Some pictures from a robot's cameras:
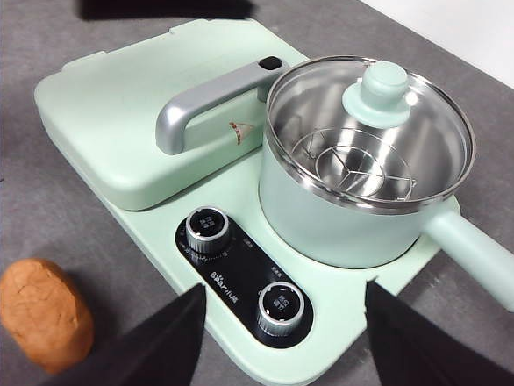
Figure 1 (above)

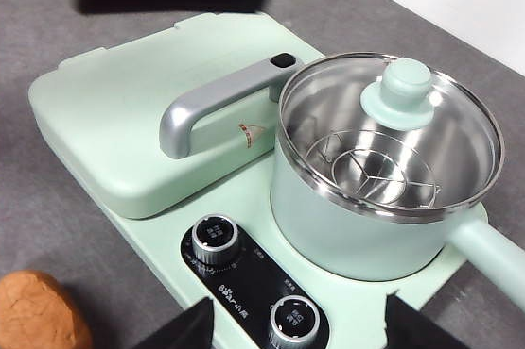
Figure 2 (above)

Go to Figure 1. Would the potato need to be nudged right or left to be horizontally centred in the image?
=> right
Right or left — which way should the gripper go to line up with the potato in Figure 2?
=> left
